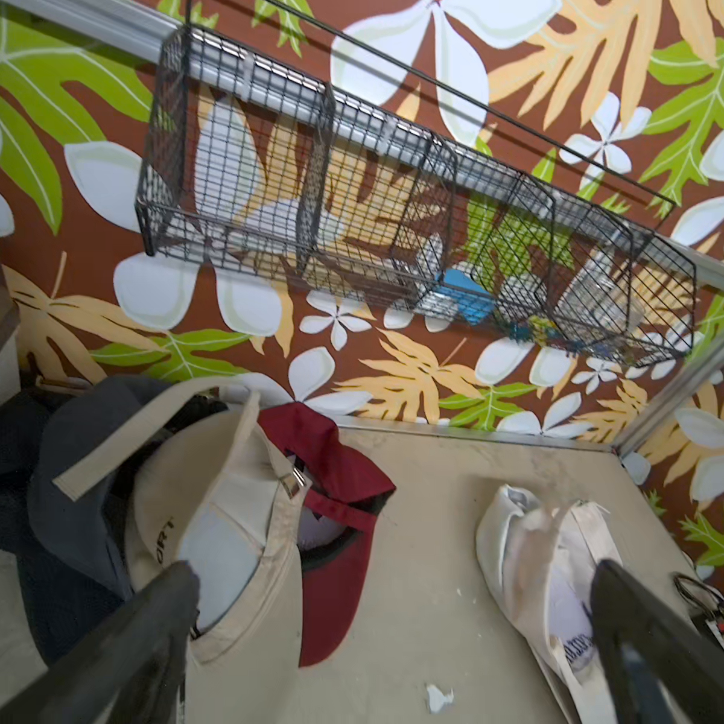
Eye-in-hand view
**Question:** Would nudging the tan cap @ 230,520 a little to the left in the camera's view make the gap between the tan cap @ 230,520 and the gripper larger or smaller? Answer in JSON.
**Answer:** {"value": "larger"}

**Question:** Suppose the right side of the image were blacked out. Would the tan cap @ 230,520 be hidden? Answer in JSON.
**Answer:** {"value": "no"}

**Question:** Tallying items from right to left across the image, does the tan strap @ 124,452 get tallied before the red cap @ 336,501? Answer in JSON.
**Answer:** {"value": "no"}

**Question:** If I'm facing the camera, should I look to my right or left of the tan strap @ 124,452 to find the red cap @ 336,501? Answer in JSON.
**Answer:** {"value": "left"}

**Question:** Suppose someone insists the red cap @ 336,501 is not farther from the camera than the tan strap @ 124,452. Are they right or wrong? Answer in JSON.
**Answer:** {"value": "wrong"}

